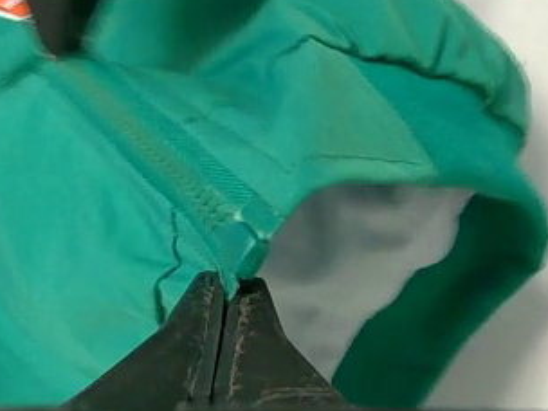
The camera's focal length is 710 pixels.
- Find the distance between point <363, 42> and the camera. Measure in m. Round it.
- 0.24 m
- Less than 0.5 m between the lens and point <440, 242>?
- Yep
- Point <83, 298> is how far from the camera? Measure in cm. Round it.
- 23 cm
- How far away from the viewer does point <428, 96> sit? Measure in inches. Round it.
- 10 in
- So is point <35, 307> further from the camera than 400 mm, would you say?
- Nope
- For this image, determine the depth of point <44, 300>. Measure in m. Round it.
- 0.25 m
